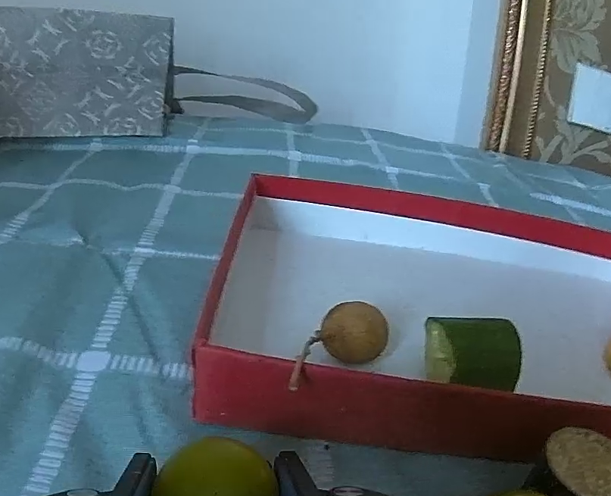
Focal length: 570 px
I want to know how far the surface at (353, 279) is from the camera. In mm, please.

Approximately 306 mm.

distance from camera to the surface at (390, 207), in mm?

Approximately 354 mm.

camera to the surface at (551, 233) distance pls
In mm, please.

Approximately 359 mm.

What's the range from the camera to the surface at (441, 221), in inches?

Approximately 14.0 in.

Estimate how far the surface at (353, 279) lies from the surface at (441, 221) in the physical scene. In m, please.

Approximately 0.086 m.

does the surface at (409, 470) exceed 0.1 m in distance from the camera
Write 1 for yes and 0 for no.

1

